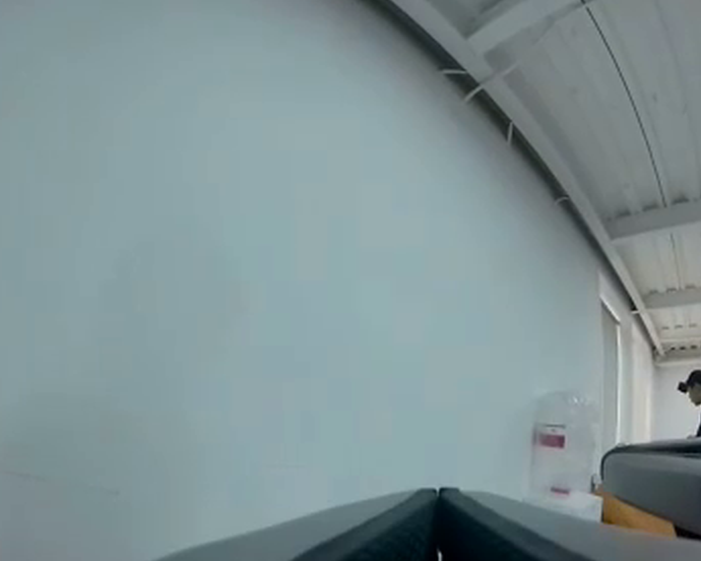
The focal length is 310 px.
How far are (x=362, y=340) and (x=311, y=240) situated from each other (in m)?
0.282

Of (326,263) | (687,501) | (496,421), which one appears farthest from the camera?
(496,421)

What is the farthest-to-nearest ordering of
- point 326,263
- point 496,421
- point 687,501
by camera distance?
point 496,421, point 326,263, point 687,501

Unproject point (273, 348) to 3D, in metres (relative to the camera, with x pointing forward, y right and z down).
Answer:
(0.671, -0.172, 0.144)

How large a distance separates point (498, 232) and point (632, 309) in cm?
313.9

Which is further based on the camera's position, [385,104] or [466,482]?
[385,104]

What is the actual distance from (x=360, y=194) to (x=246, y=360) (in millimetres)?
550

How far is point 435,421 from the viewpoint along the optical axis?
33.07 inches

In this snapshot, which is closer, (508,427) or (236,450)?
(236,450)

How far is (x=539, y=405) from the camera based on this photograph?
116.3cm

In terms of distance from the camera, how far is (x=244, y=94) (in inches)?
30.94

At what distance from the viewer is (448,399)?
886 millimetres

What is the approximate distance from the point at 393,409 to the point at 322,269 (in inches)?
16.45

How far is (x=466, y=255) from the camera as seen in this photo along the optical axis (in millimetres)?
1106

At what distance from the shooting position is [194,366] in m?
0.581

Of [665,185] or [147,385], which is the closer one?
[147,385]

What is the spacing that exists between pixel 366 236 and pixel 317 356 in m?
0.363

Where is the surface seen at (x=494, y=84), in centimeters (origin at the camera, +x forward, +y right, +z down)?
(127.8, 61.8, -96.6)

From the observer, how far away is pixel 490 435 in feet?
3.125

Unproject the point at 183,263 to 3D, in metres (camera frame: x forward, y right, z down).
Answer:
(0.625, -0.338, -0.043)

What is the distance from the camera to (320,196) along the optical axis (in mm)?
833

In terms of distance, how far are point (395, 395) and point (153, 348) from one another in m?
0.584

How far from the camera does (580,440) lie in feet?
3.085
